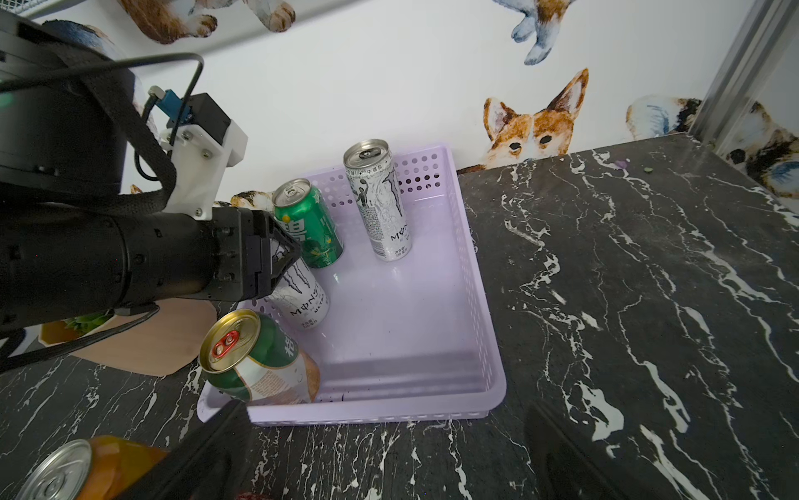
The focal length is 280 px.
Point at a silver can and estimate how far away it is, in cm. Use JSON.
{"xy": [367, 158], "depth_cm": 31.1}
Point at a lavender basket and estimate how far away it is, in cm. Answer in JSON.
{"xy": [403, 349], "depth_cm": 31.4}
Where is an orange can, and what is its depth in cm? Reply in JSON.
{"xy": [90, 469], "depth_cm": 19.8}
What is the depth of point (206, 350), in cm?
23.9
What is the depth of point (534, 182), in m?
0.429
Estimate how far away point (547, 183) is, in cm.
42.0
